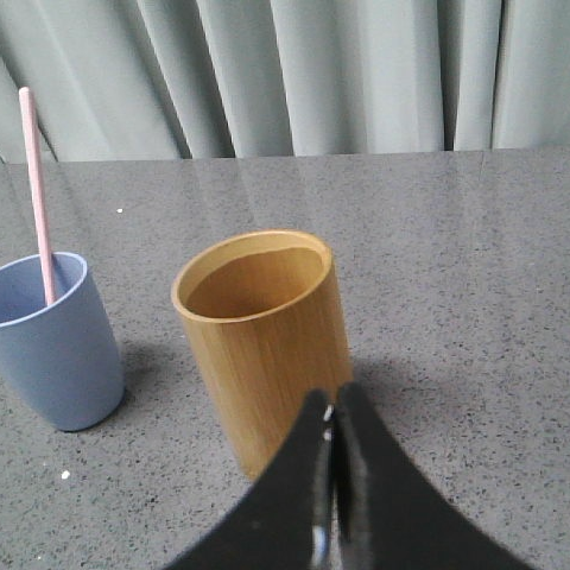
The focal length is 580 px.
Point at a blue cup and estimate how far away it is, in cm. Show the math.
Pixel: (54, 353)
Edge pixels: (3, 266), (113, 410)
Size in the image = sqrt((113 - 3)^2 + (410 - 266)^2) = 181 px
True size ≈ 12.0 cm
Depth = focal length * true size / size in the image = 580 * 12.0 / 181 = 38.5 cm
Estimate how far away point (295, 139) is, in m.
0.737
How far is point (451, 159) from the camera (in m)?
0.660
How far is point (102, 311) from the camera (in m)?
0.385
